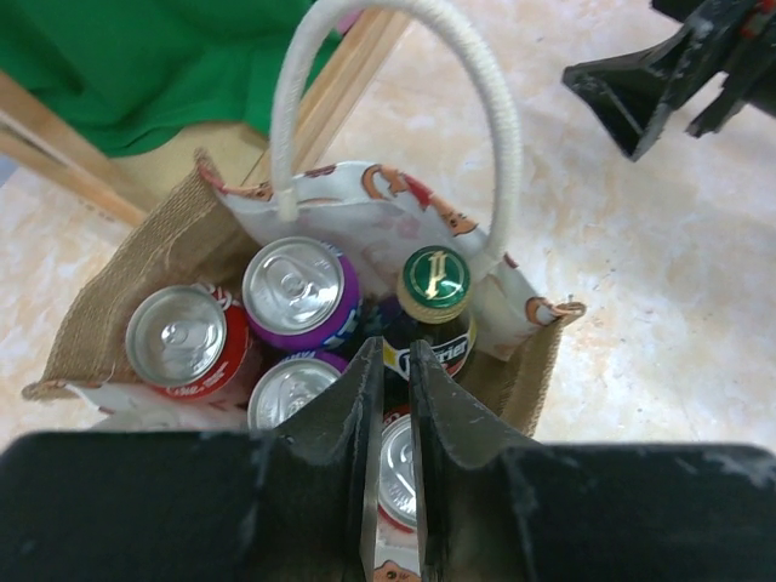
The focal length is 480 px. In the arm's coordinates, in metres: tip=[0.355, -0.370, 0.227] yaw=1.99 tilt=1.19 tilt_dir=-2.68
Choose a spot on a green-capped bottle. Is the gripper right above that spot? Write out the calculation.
Green-capped bottle: at (435, 277)
Where the gripper would land: (427, 405)
Error right in the picture: about 0.013 m
Error up in the picture: about 0.031 m
Picture right, in the arm's axes = (cos(yaw), sin(yaw)) = (cos(1.99), sin(1.99)) = (-0.407, 0.913)
Picture up, in the arm's axes = (-sin(yaw), cos(yaw)) = (-0.913, -0.407)
Move = error right * picture right + error up * picture up = 0.013 * (-0.407, 0.913) + 0.031 * (-0.913, -0.407) = (-0.034, -0.001) m
New position = tip + move = (0.355, -0.370) + (-0.034, -0.001) = (0.321, -0.371) m
Distance to move = sqrt((-0.034)^2 + (-0.001)^2) = 0.034 m
Lined up (within 0.02 m)? 0.034 >= 0.02, so no
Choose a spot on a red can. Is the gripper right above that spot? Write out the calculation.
Red can: at (177, 336)
Where the gripper would land: (427, 405)
Error right in the picture: about -0.122 m
Error up in the picture: about 0.025 m
Picture right, in the arm's axes = (cos(yaw), sin(yaw)) = (cos(1.99), sin(1.99)) = (-0.407, 0.913)
Picture up, in the arm's axes = (-sin(yaw), cos(yaw)) = (-0.913, -0.407)
Move = error right * picture right + error up * picture up = -0.122 * (-0.407, 0.913) + 0.025 * (-0.913, -0.407) = (0.027, -0.122) m
New position = tip + move = (0.355, -0.370) + (0.027, -0.122) = (0.382, -0.492) m
Distance to move = sqrt(0.027^2 + (-0.122)^2) = 0.125 m
Lined up (within 0.02 m)? 0.125 >= 0.02, so no
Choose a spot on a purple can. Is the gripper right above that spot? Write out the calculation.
Purple can: at (294, 285)
Where the gripper would land: (427, 405)
Error right in the picture: about -0.064 m
Error up in the picture: about 0.053 m
Picture right, in the arm's axes = (cos(yaw), sin(yaw)) = (cos(1.99), sin(1.99)) = (-0.407, 0.913)
Picture up, in the arm's axes = (-sin(yaw), cos(yaw)) = (-0.913, -0.407)
Move = error right * picture right + error up * picture up = -0.064 * (-0.407, 0.913) + 0.053 * (-0.913, -0.407) = (-0.022, -0.080) m
New position = tip + move = (0.355, -0.370) + (-0.022, -0.080) = (0.333, -0.450) m
Distance to move = sqrt((-0.022)^2 + (-0.080)^2) = 0.083 m
Lined up (within 0.02 m)? 0.083 >= 0.02, so no
